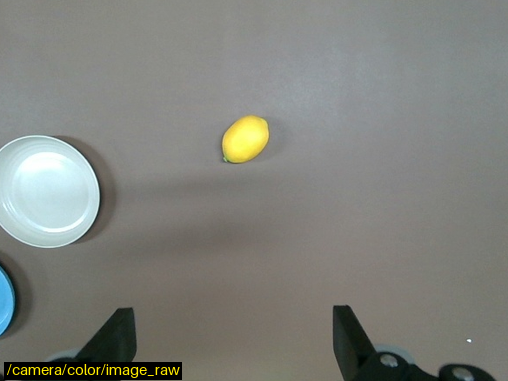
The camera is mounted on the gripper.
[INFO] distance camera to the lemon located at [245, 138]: 52.0 cm.
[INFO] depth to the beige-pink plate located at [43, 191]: 60.3 cm.
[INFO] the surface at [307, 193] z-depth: 60.1 cm.
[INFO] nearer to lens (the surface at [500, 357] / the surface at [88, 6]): The surface at [88, 6].
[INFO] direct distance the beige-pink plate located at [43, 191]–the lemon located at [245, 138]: 38.4 cm.
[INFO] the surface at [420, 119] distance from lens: 57.4 cm.
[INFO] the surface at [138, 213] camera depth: 61.4 cm.
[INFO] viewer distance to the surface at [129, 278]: 63.6 cm.
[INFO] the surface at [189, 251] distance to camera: 62.5 cm.
